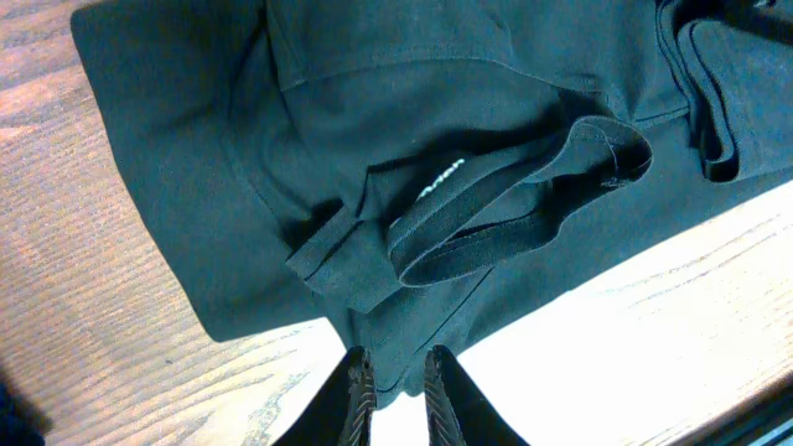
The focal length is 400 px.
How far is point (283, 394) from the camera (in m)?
0.24
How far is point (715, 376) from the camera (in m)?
0.28
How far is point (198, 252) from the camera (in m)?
0.22
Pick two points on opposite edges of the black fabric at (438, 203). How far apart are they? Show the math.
True size ≈ 36.0 cm
Edge pixels: (136, 203), (737, 203)
Size in the image = 737 − 136 = 601 px
